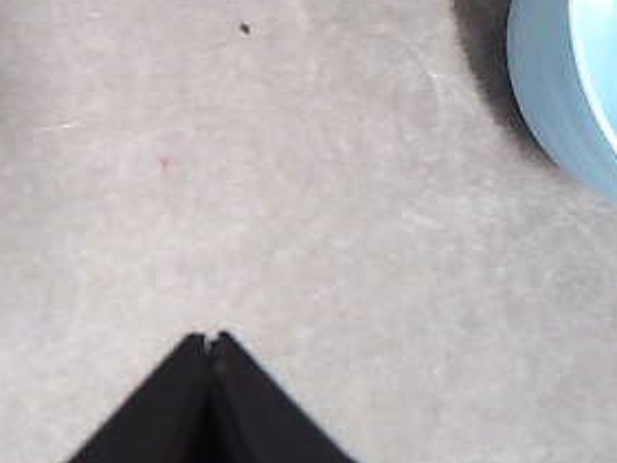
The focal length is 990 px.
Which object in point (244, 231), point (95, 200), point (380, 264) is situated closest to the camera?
point (95, 200)

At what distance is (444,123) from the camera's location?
1.097 ft

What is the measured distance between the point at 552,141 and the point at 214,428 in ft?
0.775

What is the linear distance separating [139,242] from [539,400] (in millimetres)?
149

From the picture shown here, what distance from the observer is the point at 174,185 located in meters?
0.284

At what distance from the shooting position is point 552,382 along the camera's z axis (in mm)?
348

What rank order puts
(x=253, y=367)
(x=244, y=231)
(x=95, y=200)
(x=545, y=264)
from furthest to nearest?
(x=545, y=264), (x=244, y=231), (x=95, y=200), (x=253, y=367)

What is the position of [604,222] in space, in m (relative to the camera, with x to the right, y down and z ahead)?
(0.104, -0.004, 0.366)

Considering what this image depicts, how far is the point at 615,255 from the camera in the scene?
36.8 centimetres

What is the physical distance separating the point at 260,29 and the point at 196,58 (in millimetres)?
24

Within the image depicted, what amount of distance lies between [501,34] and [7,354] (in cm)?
19.9

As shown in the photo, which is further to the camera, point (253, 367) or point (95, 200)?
point (95, 200)

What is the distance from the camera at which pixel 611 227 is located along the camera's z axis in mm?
368

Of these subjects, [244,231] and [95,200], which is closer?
[95,200]

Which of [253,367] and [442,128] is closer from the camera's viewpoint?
[253,367]

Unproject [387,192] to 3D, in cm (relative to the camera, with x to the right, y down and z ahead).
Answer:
(2.5, -1.3, 32.1)

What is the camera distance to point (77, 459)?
0.096 metres

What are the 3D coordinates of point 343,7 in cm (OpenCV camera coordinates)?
(1.1, -7.2, 31.7)

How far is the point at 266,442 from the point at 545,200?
0.269m

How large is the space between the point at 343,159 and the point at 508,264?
0.232ft

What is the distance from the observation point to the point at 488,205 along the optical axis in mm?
341

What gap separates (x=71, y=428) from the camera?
0.265 meters

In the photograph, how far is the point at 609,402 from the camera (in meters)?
0.359
